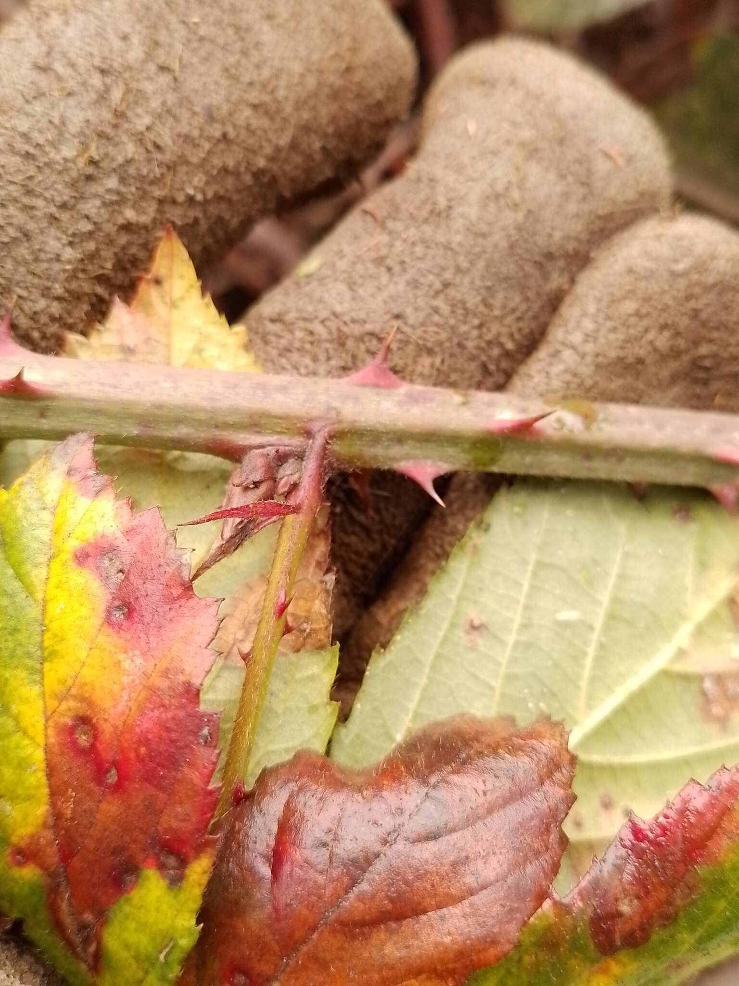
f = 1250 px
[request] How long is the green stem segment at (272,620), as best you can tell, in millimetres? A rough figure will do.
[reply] Approximately 37 mm.
